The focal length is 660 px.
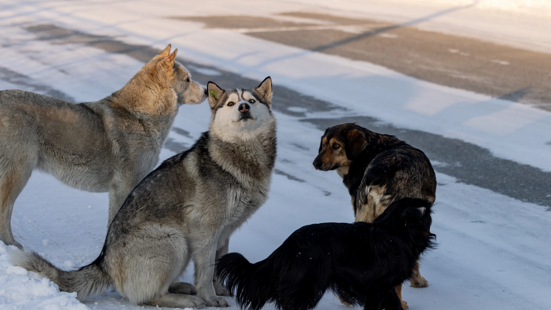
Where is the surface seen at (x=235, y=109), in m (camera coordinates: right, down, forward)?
(-0.31, -0.35, 5.05)

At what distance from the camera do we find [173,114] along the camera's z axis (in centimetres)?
641

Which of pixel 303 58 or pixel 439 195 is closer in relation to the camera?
pixel 439 195

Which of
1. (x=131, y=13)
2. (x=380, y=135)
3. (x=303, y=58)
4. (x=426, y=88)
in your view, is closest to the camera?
(x=380, y=135)

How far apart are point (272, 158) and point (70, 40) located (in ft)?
37.6

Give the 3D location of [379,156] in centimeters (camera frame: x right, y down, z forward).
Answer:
(78, 1, 486)

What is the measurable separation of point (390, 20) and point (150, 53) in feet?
22.4

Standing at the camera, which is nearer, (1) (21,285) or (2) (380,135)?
(1) (21,285)

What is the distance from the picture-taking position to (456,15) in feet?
57.9

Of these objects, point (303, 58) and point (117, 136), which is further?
point (303, 58)

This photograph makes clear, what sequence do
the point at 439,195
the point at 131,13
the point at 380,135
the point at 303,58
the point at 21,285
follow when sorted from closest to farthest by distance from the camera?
the point at 21,285
the point at 380,135
the point at 439,195
the point at 303,58
the point at 131,13

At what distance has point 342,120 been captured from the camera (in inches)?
376

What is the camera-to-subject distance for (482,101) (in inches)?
411

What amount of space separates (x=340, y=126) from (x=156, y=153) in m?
1.85

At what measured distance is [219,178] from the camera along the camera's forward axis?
4.91 metres

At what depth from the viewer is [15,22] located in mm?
17600

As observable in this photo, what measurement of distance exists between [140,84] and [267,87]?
1.50 metres

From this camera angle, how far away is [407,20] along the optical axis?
17.2 meters

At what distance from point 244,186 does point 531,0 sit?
16143mm

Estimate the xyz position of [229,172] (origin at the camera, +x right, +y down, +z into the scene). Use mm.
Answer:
(-345, 130, 4958)

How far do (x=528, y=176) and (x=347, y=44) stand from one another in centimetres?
778

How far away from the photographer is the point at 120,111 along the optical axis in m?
6.14

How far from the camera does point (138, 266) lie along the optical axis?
15.4 feet
